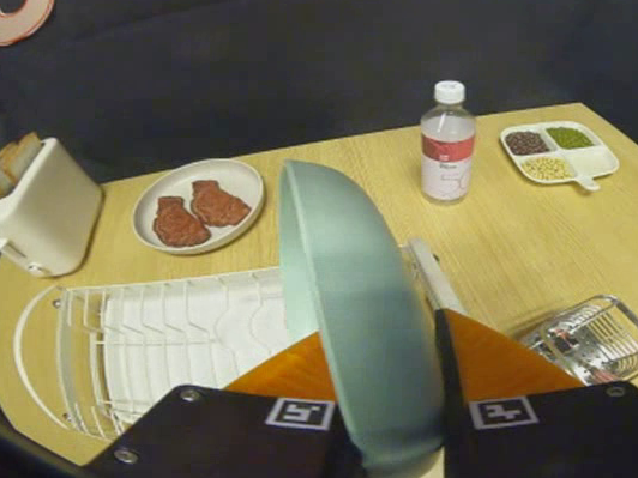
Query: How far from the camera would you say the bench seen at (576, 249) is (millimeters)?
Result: Looks like 370 millimeters.
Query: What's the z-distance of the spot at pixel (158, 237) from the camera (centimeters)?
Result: Depth: 48.7 centimeters.
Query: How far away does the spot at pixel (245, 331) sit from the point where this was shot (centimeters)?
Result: Somewhere near 38.9 centimeters.
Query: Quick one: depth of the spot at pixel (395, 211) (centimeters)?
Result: The spot at pixel (395, 211) sits about 46.2 centimeters away.
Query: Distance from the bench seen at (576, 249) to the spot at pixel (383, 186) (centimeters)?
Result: My estimate is 25.8 centimeters.
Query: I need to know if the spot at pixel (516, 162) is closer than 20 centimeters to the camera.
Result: No
